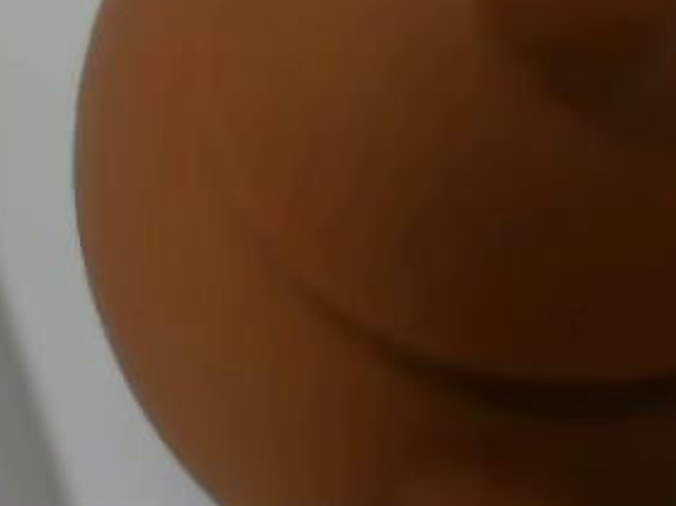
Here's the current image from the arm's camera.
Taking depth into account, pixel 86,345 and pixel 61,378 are 1.2cm apart.
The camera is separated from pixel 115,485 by 33.5cm.
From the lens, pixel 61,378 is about 34.2cm away.
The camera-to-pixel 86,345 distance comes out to 33.7cm.
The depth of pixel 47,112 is 33.6cm.
